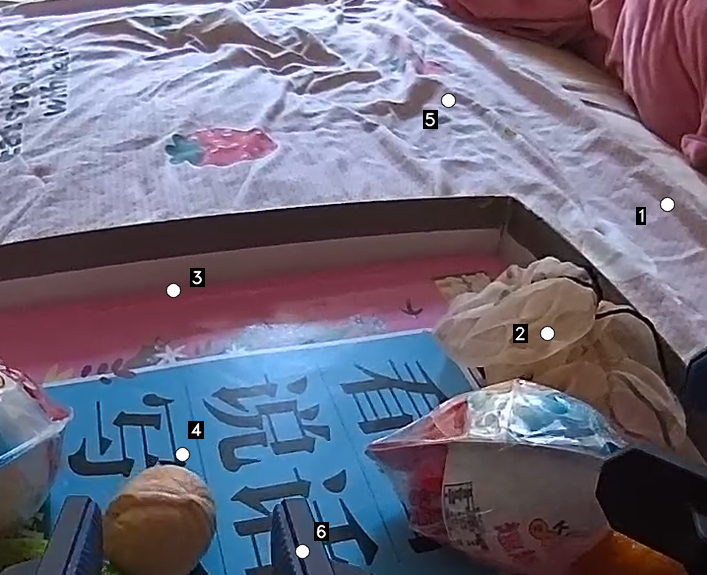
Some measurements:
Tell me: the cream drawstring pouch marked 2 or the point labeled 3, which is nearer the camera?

The cream drawstring pouch marked 2

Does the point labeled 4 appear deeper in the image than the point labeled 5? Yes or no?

No

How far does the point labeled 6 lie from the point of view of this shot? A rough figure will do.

10 cm

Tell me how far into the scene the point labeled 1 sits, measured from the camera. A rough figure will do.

42 cm

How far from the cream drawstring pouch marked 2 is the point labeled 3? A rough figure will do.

16 cm

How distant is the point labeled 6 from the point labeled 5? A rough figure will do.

47 cm

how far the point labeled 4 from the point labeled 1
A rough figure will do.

40 cm

